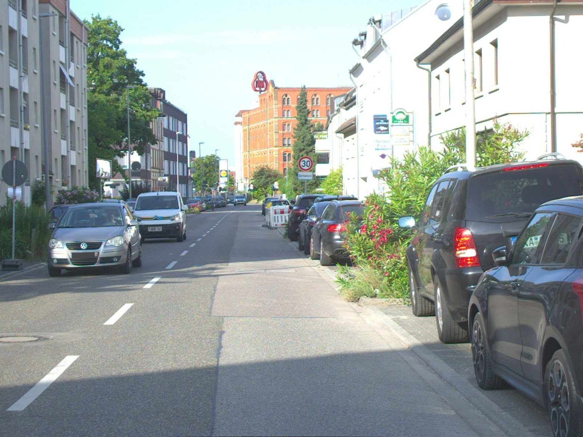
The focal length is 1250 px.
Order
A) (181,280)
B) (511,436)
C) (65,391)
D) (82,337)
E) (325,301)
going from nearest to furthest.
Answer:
(511,436) < (65,391) < (82,337) < (325,301) < (181,280)

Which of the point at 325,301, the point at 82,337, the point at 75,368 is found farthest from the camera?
the point at 325,301

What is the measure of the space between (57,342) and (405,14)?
55862mm

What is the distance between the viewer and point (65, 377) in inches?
412

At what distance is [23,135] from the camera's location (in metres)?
57.8

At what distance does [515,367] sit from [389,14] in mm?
59274

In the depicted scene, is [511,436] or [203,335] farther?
[203,335]

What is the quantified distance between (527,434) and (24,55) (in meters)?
54.2

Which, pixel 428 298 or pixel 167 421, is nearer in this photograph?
pixel 167 421

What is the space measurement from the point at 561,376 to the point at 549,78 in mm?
29024

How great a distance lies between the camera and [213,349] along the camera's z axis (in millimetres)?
12400

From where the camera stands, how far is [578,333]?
686 centimetres

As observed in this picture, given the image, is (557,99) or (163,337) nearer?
(163,337)

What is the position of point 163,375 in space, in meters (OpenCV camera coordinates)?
(-1.09, 1.33, 10.58)

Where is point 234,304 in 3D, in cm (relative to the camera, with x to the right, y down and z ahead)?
(-80, 119, 1738)

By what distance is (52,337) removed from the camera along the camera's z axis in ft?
44.2

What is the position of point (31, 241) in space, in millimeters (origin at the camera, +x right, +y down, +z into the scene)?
(-6472, 576, 31016)

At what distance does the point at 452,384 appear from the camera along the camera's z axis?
1032 cm

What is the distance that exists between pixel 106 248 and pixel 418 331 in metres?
12.0

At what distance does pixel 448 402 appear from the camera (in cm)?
942

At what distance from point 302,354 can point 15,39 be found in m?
47.0

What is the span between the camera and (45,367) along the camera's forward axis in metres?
11.1

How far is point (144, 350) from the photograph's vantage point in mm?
12303
